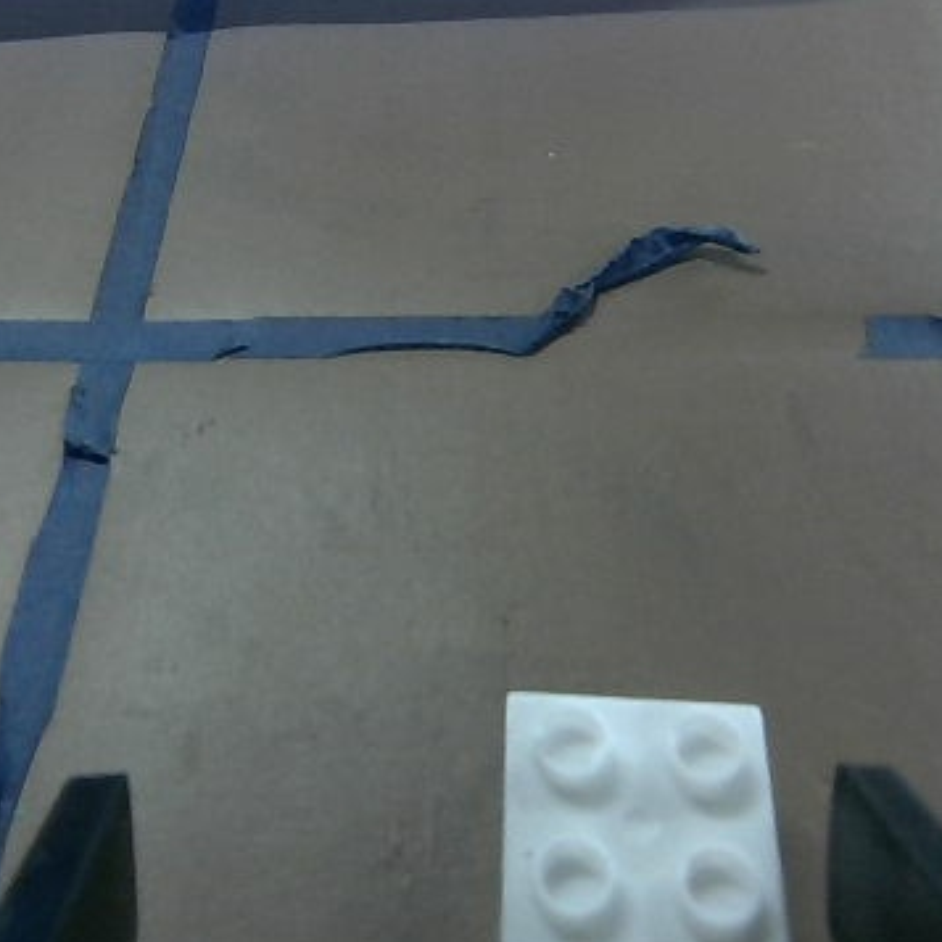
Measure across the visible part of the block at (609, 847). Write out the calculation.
True size ≈ 3.1 cm
Edge pixels: (505, 847), (777, 847)
Apparent size = 777 - 505 = 272 px
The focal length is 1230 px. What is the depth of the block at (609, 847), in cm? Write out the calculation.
Depth = focal length × true size / apparent size = 1230 × 3.1 / 272 = 14.0 cm
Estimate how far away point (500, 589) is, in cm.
18.9
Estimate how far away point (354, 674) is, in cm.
18.1
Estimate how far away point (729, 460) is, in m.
0.202
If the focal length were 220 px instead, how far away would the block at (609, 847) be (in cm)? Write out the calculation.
Depth = focal length × true size / apparent size = 220 × 3.1 / 272 = 2.5 cm
